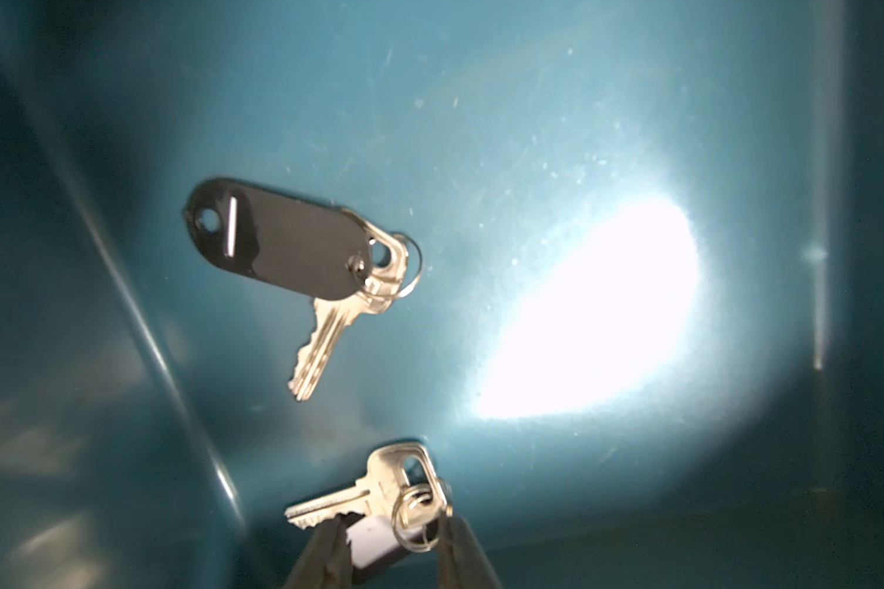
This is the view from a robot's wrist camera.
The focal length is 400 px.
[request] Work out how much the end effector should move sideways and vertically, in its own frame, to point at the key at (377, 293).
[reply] 0.004 metres to the left / 0.045 metres up
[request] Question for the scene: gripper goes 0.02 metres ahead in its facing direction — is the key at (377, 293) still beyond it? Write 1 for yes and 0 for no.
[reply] 1
